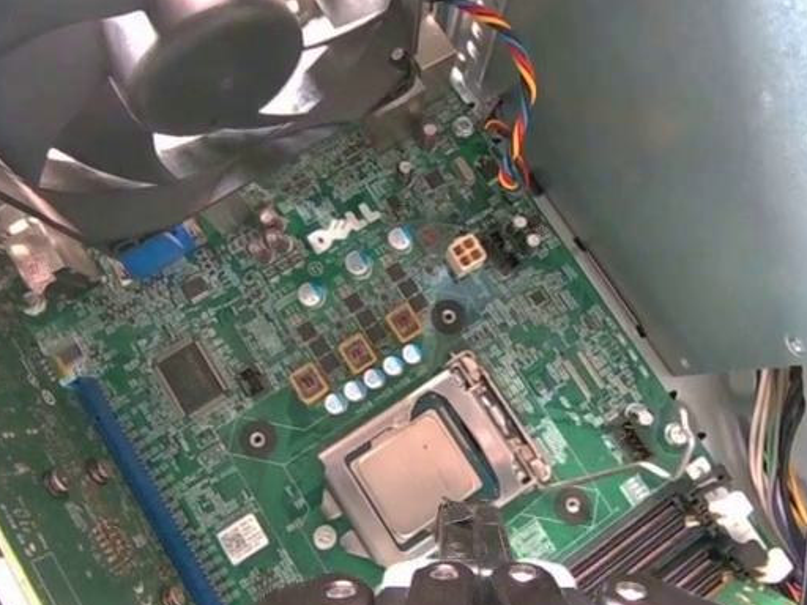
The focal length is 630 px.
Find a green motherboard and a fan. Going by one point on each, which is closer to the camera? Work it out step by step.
Green motherboard: at (317, 309), depth ≈ 21.3 cm
Fan: at (145, 70), depth ≈ 10.9 cm
Compare the depths: 10.9 < 21.3
Closer to the camera: fan
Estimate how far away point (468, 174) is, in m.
0.224
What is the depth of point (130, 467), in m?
0.193
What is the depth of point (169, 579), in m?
0.177
